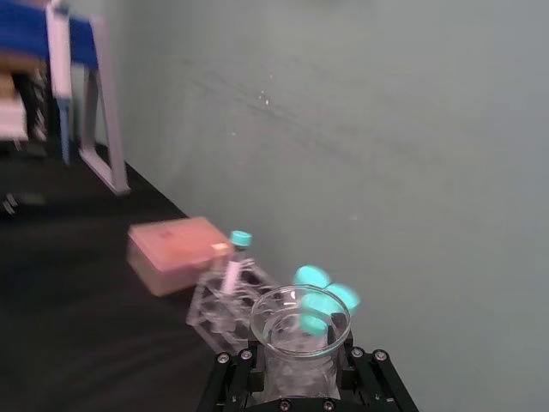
Which one's nearer, pixel (x=295, y=196) or pixel (x=47, y=315)?
=> It's pixel (x=47, y=315).
How far does pixel (x=509, y=131) lie from the point of view of this shot?
=> 0.521 meters from the camera.
Need to know the nearer one: pixel (x=107, y=222) or pixel (x=95, y=178).
=> Pixel (x=107, y=222), by the look of it.
Could you check if pixel (x=190, y=109) is closer to the camera than 0.4 meters?
=> Nope
How far from the camera would you say pixel (x=188, y=60) is?
=> I'd estimate 0.990 meters.
